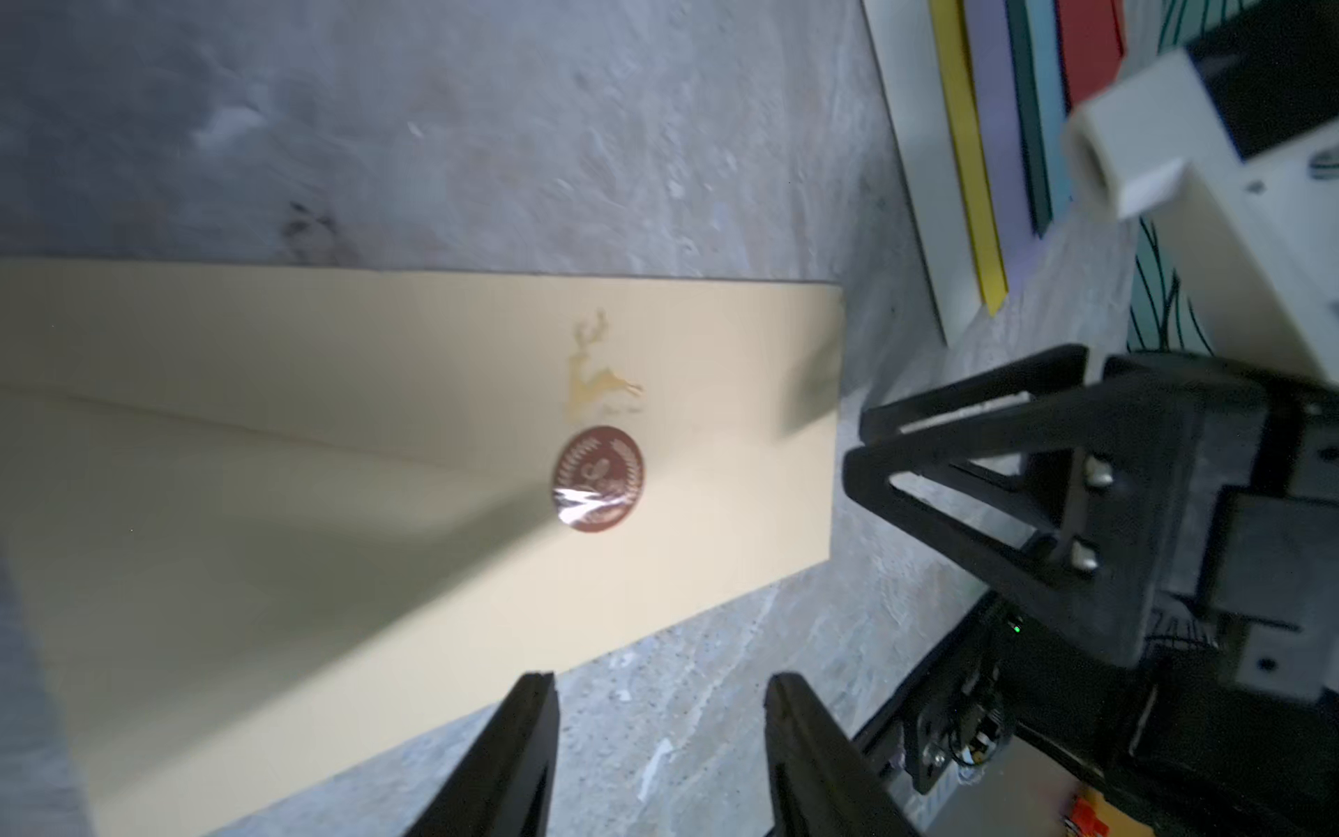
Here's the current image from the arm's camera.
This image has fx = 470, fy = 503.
Question: gripper aperture needed for the maroon seal in meters? Round it. Number only.
Answer: 0.03

Question: which of the envelope and the maroon seal does the camera see from farther away
Answer: maroon seal

